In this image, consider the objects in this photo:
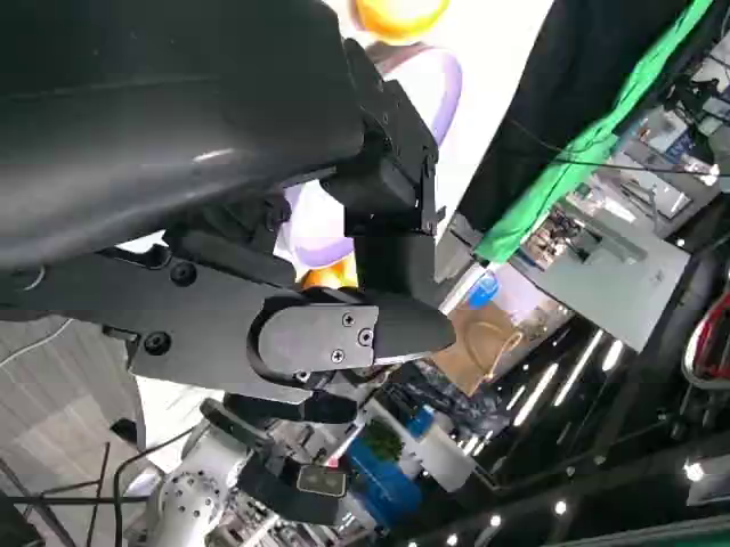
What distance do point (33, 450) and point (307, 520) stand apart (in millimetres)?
1675

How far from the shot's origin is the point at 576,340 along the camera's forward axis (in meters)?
5.616

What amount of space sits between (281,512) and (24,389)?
134.0 centimetres

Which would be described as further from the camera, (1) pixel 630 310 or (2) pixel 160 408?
(1) pixel 630 310

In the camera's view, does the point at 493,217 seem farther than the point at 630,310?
No

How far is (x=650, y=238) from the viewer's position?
1518mm

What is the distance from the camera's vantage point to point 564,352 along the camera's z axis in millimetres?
5582

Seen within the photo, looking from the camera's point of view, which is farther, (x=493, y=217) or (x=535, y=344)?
(x=535, y=344)

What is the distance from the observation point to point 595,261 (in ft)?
4.816

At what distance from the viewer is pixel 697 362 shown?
3.591 metres

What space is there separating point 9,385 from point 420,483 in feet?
16.654

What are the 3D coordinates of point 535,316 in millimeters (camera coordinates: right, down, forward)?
(2206, 553, 6031)

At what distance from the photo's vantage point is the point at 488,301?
154.6 centimetres

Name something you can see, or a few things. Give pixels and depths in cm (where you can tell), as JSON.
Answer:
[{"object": "bread", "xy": [394, 13]}, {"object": "plate", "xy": [432, 86], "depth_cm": 36.0}]

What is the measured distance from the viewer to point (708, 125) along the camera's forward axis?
1.105 meters

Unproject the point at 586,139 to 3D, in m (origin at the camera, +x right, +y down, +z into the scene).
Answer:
(0.397, -0.251, 0.822)

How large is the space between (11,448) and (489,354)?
1603 mm

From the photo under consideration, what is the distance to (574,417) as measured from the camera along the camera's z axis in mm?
4584
